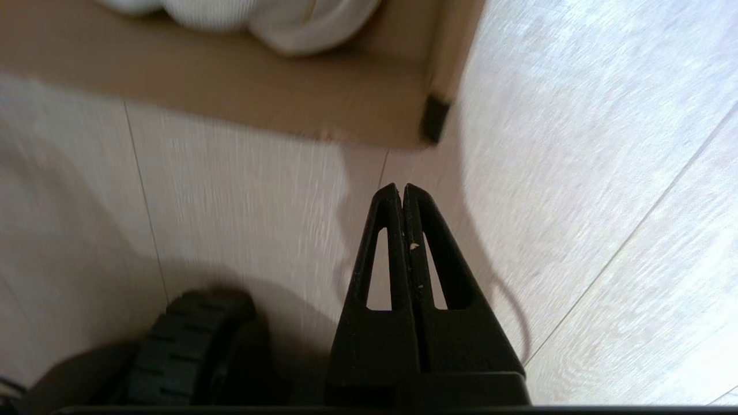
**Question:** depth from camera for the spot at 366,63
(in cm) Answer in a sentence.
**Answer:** From the lens, the spot at 366,63 is about 23.5 centimetres away.

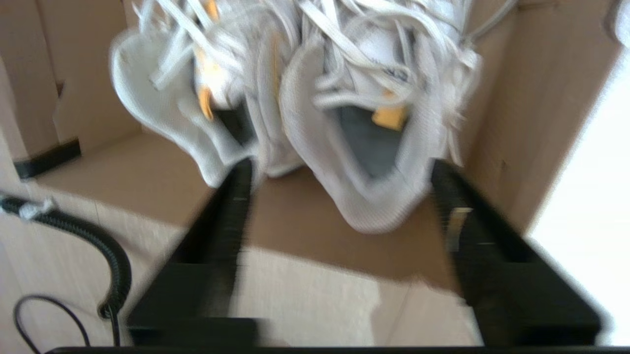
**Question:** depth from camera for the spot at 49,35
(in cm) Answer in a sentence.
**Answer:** From the lens, the spot at 49,35 is about 22.7 centimetres away.

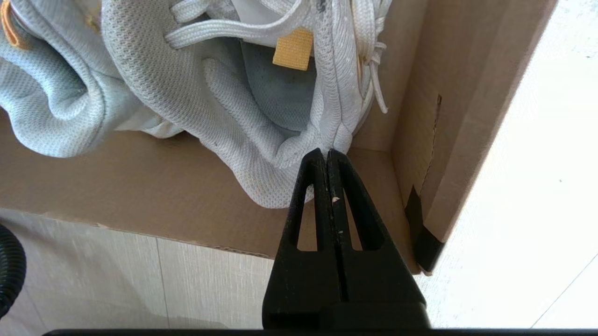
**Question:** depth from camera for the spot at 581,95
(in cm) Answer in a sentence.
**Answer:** From the lens, the spot at 581,95 is about 18.3 centimetres away.

